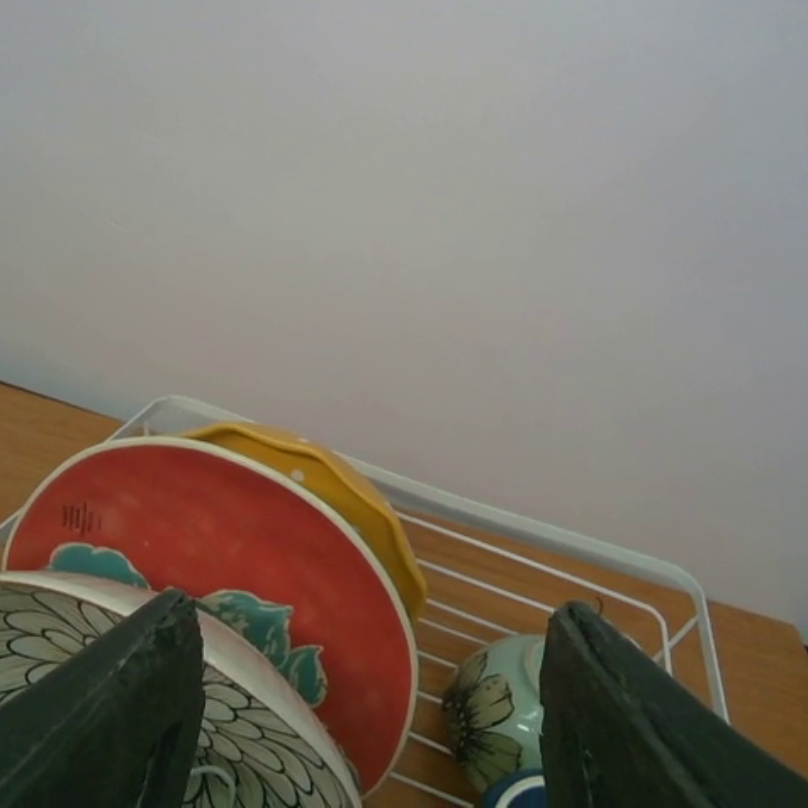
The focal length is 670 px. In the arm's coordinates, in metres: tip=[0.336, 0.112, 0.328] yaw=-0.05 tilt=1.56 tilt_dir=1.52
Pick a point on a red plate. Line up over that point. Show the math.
Red plate: pixel (189, 515)
Going straight down, the gripper lands: below the image
Offset right in the image ≈ -0.063 m
Offset up in the image ≈ 0.178 m
Image right, in the arm's axes = (cos(yaw), sin(yaw)) = (cos(-0.05), sin(-0.05)) = (0.999, -0.050)
Image up, in the arm's axes = (-sin(yaw), cos(yaw)) = (0.050, 0.999)
Move = offset right × image right + offset up × image up = -0.063 × (0.999, -0.050) + 0.178 × (0.050, 0.999) = (-0.054, 0.181) m
New position = tip + move = (0.336, 0.112) + (-0.054, 0.181) = (0.282, 0.293) m
Distance to move = √((-0.054)² + 0.181²) = 0.189 m
Lined up before the move (within 0.02 m)? 0.189 ≥ 0.02, so no
